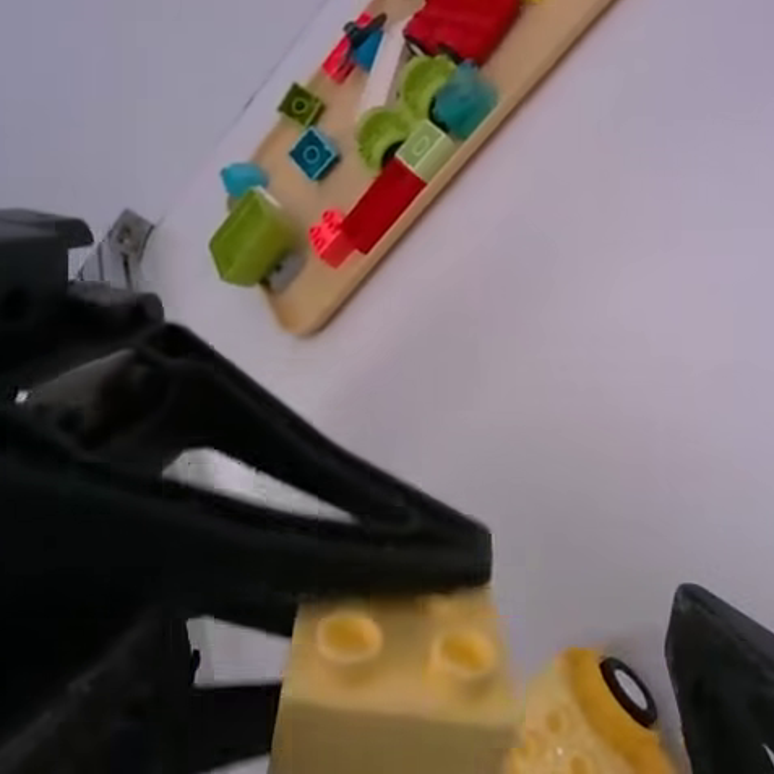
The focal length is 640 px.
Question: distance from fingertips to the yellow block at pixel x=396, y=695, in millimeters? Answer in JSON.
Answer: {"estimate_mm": 17}

